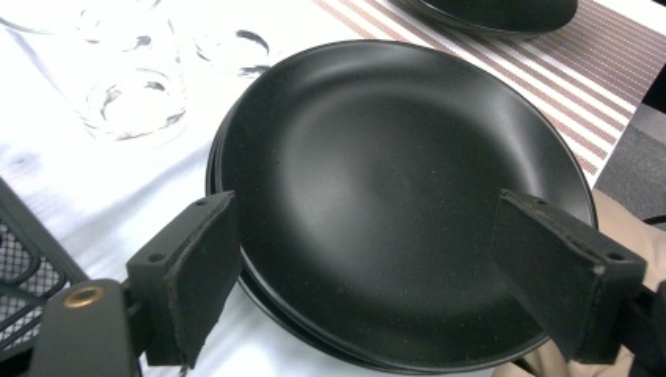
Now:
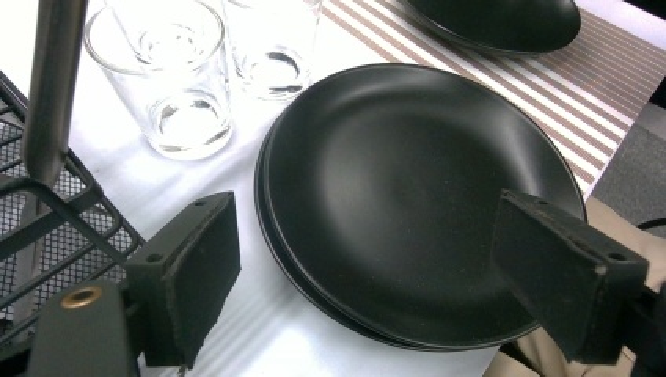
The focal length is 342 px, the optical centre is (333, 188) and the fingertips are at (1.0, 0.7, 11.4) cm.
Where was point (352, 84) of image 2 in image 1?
[325, 61]
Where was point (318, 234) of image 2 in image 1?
[280, 234]
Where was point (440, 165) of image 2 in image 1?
[427, 153]
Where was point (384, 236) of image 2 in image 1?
[360, 234]
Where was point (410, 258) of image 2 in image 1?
[391, 260]
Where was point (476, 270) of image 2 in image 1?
[469, 274]
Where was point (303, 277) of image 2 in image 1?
[261, 288]
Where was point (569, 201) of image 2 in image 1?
[573, 191]
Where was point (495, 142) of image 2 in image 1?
[489, 127]
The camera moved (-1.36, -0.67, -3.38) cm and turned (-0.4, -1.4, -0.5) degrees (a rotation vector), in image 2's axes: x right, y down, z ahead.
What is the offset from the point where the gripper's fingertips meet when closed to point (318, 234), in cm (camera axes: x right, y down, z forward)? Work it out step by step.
In image 1: (280, 234)
Lens distortion: small
Without the rotation = (280, 234) rotated by (0.4, 1.4, 0.5) degrees = (288, 231)
Disparity in x = 288 - 318 = -30 px
Pixels from centre = 288 - 333 = -45 px
Depth = (focal length · move right - pixels from centre · move ahead) / disparity = (342 · (-1.36) - (-45) · (-3.38)) / (-30) = (-465.12 - 152.1) / (-30) = -617.22 / (-30) = 20.6 cm
Right of the camera = (x - centre x) · depth / focal length = (318 - 333) · 20.6 / 342 = -0.9 cm
Down from the camera = (y - centre y) · depth / focal length = (234 - 188) · 20.6 / 342 = 2.8 cm
Offset = (right, down, depth) - fingertips = (-0.9, 2.8, 20.6) - (1.0, 0.7, 11.4) = (-1.9, 2.1, 9.2) cm
Would the fingertips close on that exact spot? no
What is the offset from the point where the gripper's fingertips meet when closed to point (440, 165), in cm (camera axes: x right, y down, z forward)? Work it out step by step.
In image 1: (427, 153)
Lens distortion: small
Without the rotation = (427, 153) rotated by (0.4, 1.4, 0.5) degrees = (436, 151)
Disparity in y = 151 - 165 = -14 px
Pixels from centre = 151 - 188 = -37 px
Depth = (focal length · move down - pixels from centre · move ahead) / disparity = (342 · (-0.67) - (-37) · (-3.38)) / (-14) = (-229.14 - 125.06) / (-14) = -354.2 / (-14) = 25.3 cm
Right of the camera = (x - centre x) · depth / focal length = (440 - 333) · 25.3 / 342 = 7.9 cm
Down from the camera = (y - centre y) · depth / focal length = (165 - 188) · 25.3 / 342 = -1.7 cm
Offset = (right, down, depth) - fingertips = (7.9, -1.7, 25.3) - (1.0, 0.7, 11.4) = (6.9, -2.4, 13.9) cm
Would the fingertips close on that exact spot? no
